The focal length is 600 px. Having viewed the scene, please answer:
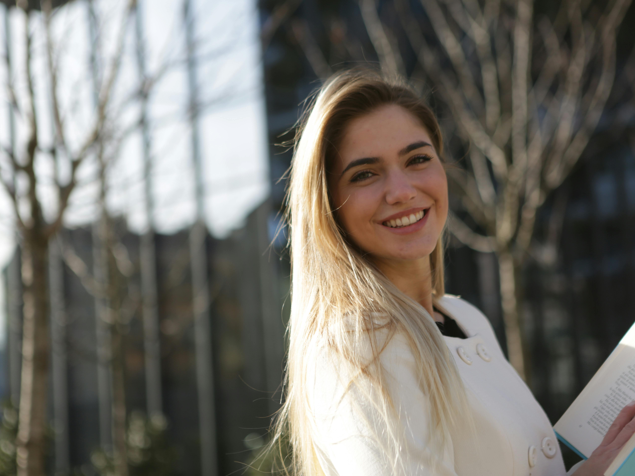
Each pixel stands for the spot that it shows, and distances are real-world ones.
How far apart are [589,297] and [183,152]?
502cm

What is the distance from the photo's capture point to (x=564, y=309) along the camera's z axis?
653cm

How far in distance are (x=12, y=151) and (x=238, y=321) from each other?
4.66m

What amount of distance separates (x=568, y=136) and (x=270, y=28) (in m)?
2.34

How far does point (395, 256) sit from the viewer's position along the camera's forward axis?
5.37ft

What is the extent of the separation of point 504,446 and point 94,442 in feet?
25.5

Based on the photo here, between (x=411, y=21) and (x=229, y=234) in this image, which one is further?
(x=229, y=234)

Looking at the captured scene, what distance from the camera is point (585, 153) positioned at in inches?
253

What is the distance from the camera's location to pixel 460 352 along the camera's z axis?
1611mm

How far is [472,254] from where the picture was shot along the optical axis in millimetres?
6601

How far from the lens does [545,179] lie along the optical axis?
16.3 feet

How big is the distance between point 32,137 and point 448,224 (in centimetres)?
197

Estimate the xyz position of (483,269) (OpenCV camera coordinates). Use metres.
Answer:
(1.82, 0.35, 6.52)

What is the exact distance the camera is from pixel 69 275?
8220mm

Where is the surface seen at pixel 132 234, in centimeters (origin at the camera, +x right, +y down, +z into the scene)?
(-239, -4, 769)

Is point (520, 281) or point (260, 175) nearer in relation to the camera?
point (520, 281)

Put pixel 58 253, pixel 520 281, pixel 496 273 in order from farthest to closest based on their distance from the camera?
1. pixel 58 253
2. pixel 496 273
3. pixel 520 281

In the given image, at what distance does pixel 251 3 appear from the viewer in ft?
22.6

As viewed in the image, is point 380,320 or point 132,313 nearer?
point 380,320

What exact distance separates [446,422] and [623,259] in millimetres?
6166

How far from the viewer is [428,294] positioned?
1.90 m

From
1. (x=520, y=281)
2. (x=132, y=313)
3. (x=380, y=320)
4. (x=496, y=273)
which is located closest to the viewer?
(x=380, y=320)

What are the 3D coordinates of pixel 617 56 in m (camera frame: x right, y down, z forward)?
(3.23, -1.96, 6.43)
